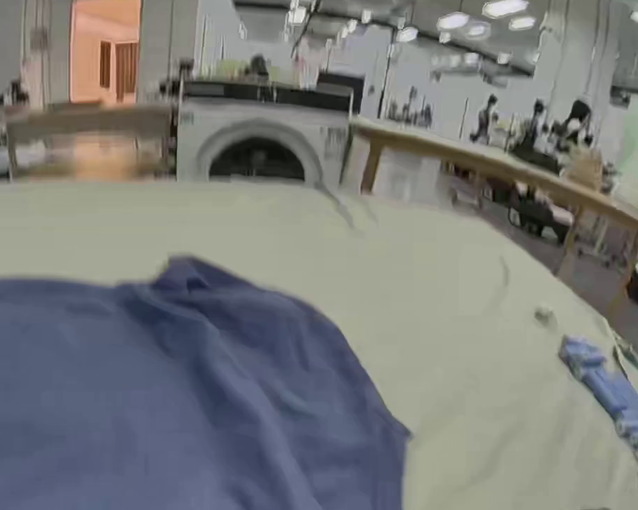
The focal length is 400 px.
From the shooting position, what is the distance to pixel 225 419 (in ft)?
0.868

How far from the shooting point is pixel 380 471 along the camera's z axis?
246 millimetres

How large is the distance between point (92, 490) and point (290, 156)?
137.3 cm

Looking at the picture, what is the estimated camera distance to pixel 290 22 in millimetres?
7020

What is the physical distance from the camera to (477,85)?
7375mm

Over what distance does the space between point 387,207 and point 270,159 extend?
2.142 ft

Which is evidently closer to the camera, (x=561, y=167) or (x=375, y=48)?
(x=561, y=167)

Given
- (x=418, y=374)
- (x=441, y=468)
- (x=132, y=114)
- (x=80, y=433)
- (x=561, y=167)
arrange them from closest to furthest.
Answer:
(x=80, y=433) < (x=441, y=468) < (x=418, y=374) < (x=132, y=114) < (x=561, y=167)

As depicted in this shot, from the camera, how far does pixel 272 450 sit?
0.240m

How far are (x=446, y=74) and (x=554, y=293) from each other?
316.32 inches

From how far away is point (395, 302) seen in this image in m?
0.509

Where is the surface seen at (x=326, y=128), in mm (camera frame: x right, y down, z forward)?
(34, -452, 1405)

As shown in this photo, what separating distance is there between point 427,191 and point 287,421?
496.6 centimetres

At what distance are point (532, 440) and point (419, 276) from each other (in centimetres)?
31.9

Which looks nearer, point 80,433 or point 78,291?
point 80,433

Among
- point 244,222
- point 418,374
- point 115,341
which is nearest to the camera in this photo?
point 115,341

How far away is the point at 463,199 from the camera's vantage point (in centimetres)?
464.5

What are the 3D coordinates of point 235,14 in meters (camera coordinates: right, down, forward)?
(-1.346, -4.674, 6.796)

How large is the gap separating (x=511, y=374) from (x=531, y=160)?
1.937m

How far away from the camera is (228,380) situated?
29.1 cm

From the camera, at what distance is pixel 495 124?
618.7 cm

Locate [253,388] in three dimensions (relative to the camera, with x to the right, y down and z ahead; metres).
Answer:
(-0.049, 0.102, 0.289)

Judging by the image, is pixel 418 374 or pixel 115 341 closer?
pixel 115 341
